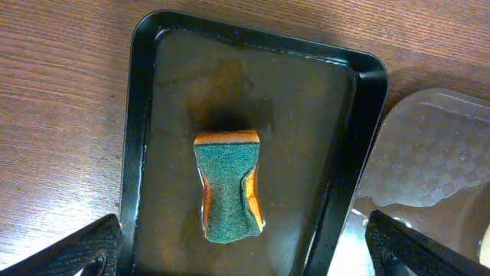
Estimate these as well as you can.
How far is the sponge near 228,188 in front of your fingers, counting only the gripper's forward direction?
The sponge near 228,188 is 0.099 meters ahead.
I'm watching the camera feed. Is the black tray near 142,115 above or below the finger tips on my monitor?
The black tray near 142,115 appears above the finger tips in the photo.
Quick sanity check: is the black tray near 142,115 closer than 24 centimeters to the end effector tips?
Yes.
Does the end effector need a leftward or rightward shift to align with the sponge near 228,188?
Going by the photo, left.
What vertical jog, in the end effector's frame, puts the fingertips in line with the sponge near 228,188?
The gripper should go 0.057 meters down.
